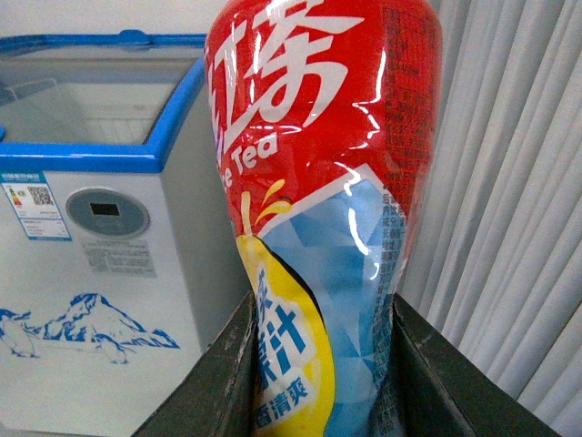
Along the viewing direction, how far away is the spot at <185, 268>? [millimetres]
535

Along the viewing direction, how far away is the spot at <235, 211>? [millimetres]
83

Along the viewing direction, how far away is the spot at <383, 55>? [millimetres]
70

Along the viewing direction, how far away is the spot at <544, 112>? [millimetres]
375

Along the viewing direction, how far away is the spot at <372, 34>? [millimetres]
70

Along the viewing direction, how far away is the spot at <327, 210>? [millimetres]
68

